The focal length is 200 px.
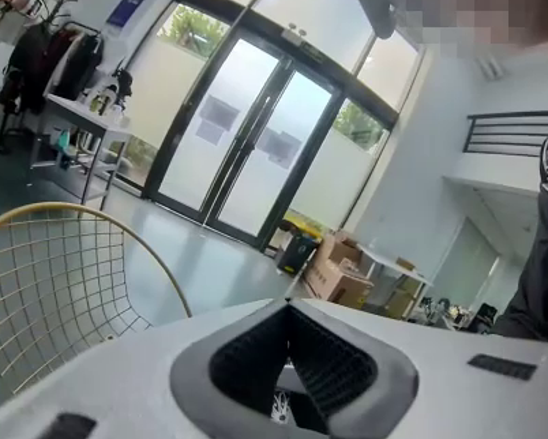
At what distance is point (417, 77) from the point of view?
2.280 m

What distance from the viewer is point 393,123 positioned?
97.91 inches

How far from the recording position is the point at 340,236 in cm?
233.7

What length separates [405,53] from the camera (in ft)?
7.582

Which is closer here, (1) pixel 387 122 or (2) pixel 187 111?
(2) pixel 187 111

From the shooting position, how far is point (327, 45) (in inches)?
83.89

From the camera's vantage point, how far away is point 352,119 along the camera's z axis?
2.445 meters

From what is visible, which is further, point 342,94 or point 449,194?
point 449,194

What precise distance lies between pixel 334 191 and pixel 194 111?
202.1 cm

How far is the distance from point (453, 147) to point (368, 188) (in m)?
1.731

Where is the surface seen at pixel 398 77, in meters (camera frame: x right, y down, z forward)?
(1.900, -2.153, 2.395)

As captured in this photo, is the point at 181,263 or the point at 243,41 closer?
the point at 181,263

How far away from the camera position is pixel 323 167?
8.385 feet

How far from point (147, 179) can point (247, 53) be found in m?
1.905

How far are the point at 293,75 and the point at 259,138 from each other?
91.4 cm

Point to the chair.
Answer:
(40, 288)

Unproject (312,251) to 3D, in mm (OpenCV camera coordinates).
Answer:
(460, 387, 2429)

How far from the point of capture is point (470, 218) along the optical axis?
300.6 centimetres
